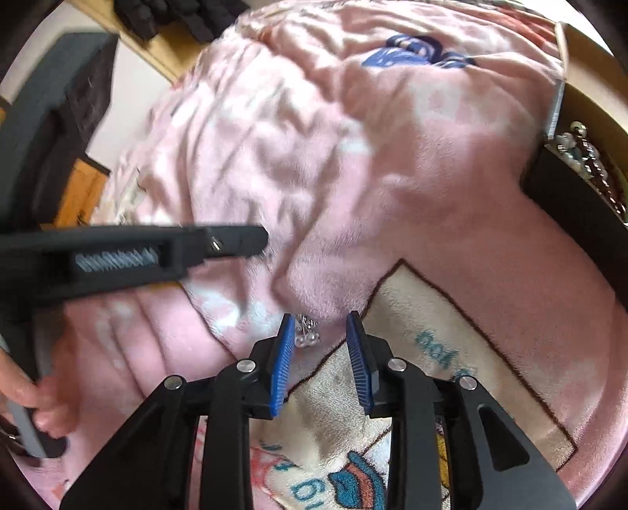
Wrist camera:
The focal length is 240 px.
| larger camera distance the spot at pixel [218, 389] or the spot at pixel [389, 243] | spot at pixel [389, 243] |
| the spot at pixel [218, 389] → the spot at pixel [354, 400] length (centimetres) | 8.0 |
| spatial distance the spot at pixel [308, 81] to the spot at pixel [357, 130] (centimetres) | 11.7 |
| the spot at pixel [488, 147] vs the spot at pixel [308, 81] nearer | spot at pixel [488, 147] |
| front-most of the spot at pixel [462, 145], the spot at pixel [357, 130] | spot at pixel [462, 145] |
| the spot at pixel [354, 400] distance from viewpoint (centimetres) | 11.1 |
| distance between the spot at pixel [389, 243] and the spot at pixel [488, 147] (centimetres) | 8.3 |
